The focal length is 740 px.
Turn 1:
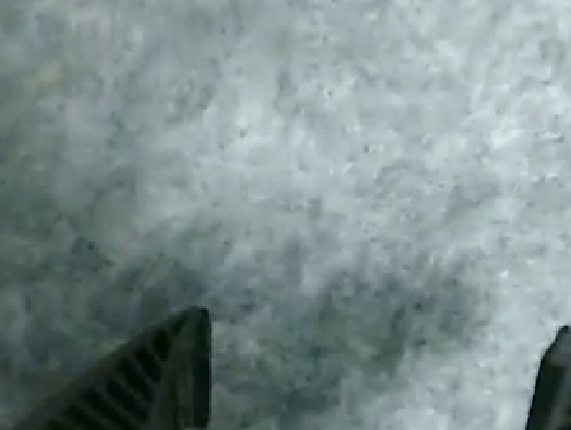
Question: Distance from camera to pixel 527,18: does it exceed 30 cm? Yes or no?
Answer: No

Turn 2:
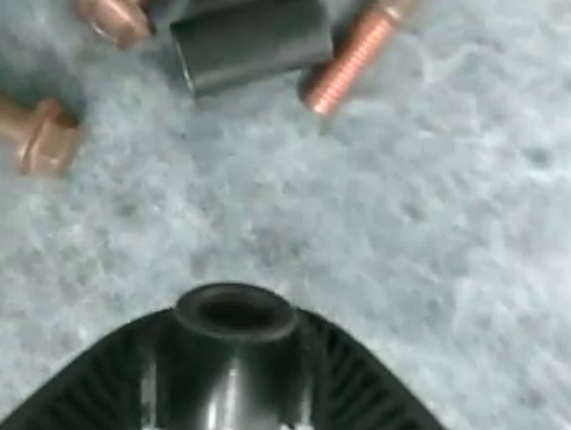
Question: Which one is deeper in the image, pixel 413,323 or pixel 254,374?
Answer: Pixel 413,323

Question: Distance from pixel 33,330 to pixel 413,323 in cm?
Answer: Approximately 9.5 cm

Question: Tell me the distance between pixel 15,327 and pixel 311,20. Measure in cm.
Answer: Approximately 10.1 cm

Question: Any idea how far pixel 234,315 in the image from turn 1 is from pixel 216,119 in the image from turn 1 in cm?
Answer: Approximately 3.8 cm

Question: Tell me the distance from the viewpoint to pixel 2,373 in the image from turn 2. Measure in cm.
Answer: Approximately 18.0 cm

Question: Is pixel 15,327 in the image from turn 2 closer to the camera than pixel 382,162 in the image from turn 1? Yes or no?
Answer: No

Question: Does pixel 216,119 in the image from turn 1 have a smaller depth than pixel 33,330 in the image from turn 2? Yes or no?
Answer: Yes

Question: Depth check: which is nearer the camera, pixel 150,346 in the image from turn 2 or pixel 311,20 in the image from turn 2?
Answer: Pixel 150,346 in the image from turn 2

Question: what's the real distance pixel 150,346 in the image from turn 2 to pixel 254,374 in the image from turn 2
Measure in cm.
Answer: Approximately 1.7 cm

